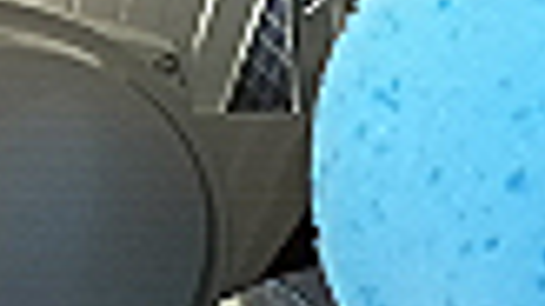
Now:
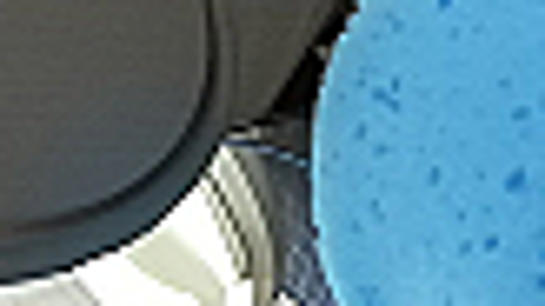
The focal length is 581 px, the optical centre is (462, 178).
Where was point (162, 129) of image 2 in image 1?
out of view
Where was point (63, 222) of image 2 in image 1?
out of view
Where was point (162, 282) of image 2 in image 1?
out of view
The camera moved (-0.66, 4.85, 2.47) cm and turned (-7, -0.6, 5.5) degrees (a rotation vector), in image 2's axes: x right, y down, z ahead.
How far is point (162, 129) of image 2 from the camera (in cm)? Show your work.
Match in image 1: out of view, so can't triangulate
Depth by eye ≈ 15.3 cm
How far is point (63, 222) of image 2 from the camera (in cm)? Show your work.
Match in image 1: out of view, so can't triangulate
Depth by eye ≈ 13.8 cm
